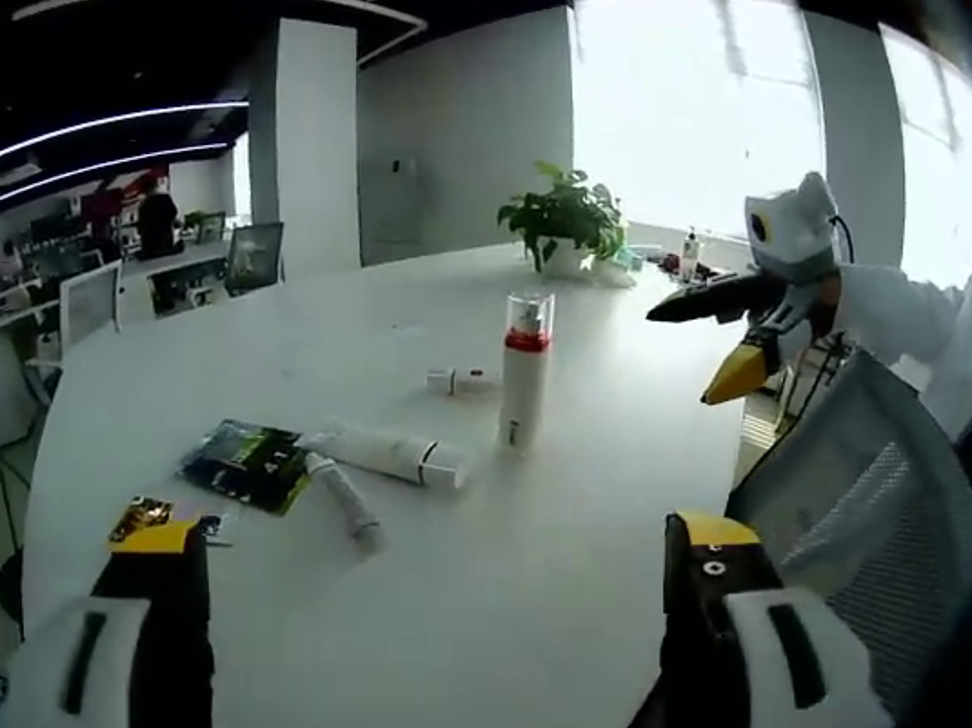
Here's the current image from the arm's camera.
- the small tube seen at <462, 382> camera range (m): 0.483
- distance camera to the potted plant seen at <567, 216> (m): 1.017
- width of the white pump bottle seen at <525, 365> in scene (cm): 4.0
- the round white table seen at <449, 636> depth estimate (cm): 19.8
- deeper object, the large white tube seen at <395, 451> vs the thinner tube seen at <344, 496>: large white tube
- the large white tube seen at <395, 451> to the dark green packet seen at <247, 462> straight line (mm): 162
